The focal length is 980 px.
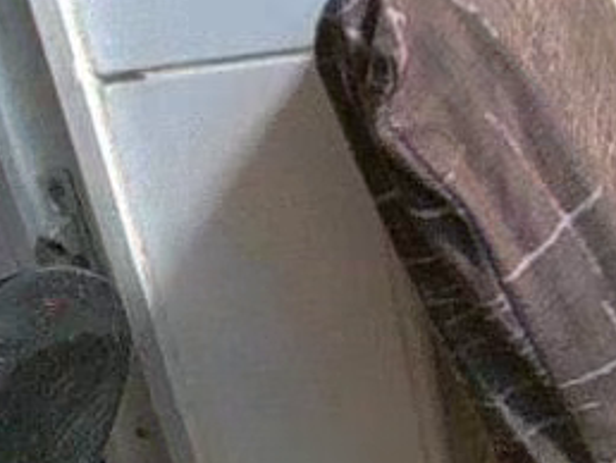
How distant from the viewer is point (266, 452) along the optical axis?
519 mm

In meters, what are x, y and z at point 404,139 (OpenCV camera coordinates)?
(0.028, -0.027, 0.280)

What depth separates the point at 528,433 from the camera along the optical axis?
1.051ft

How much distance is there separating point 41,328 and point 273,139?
14.03 inches

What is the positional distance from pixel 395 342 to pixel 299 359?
0.166 ft

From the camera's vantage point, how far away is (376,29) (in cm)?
27.8

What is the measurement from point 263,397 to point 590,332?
0.234 meters

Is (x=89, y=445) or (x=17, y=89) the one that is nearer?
(x=89, y=445)

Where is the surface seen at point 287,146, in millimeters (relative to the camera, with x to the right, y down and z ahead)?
(-9, -38, 434)

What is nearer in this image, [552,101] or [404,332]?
[552,101]

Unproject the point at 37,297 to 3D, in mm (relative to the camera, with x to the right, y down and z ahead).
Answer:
(-24, 6, 86)

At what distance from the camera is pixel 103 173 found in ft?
1.492

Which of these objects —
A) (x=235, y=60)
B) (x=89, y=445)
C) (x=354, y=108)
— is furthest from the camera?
(x=235, y=60)

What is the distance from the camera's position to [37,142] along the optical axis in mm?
458

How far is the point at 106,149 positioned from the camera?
0.452m

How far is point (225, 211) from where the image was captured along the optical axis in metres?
0.457

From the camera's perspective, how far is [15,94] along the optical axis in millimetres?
449

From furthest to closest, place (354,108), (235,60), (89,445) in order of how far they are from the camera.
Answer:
(235,60) > (354,108) > (89,445)

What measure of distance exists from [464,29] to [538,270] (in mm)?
77

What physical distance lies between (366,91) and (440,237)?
0.050 metres

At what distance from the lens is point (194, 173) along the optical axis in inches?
17.79

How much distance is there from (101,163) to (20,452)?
1.275 ft

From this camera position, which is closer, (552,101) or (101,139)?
(552,101)
